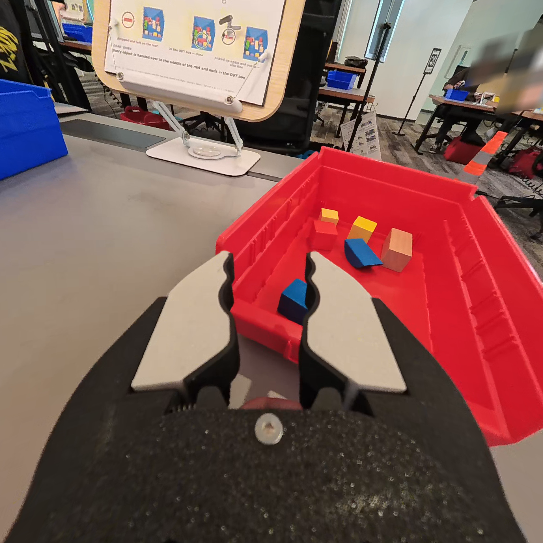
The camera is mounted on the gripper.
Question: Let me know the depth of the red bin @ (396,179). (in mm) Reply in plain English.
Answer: The red bin @ (396,179) lies at roughly 327 mm from the camera.

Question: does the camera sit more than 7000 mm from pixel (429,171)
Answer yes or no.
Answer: No.

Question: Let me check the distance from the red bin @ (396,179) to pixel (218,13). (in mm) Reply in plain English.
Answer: A string stretched from the red bin @ (396,179) to pixel (218,13) would measure 376 mm.

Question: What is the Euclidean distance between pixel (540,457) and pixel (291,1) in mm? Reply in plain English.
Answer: As the crow flies, pixel (540,457) to pixel (291,1) is 595 mm.

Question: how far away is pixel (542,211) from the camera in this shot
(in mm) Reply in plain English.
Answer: From the lens, pixel (542,211) is about 2047 mm away.

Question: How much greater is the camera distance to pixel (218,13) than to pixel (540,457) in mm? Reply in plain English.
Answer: Behind pixel (540,457), at a greater camera distance, sits pixel (218,13), by 180 mm.

